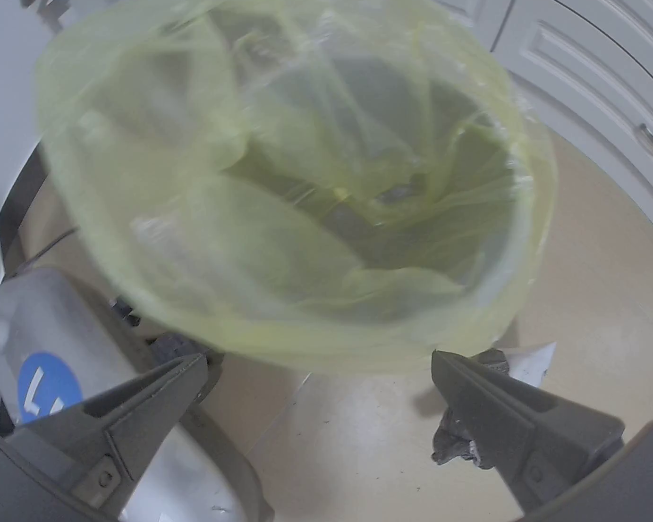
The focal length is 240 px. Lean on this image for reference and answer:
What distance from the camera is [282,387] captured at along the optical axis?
0.344 metres

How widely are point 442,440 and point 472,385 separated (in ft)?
0.862

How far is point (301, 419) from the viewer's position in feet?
1.090

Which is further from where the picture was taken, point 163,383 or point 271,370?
point 271,370

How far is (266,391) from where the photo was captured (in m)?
0.344

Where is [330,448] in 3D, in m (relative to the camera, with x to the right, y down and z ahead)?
(0.009, 0.281, 0.321)

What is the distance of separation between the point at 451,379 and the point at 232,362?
0.354 m

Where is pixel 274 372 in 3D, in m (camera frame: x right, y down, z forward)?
(-0.077, 0.168, 0.349)

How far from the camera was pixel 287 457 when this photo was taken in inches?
12.66

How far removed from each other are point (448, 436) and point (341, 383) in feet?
0.523

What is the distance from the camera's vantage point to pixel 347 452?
318 millimetres

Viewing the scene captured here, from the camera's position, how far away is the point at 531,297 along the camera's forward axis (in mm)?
342

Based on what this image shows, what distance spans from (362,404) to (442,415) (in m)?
0.123

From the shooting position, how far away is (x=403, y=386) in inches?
13.12

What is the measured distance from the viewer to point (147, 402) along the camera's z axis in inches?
2.06

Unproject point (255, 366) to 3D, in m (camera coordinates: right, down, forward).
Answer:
(-0.107, 0.163, 0.353)

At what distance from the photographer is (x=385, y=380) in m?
0.337

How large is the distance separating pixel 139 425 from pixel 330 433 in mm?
351

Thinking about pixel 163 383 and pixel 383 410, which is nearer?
pixel 163 383

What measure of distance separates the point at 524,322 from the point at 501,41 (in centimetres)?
52.0
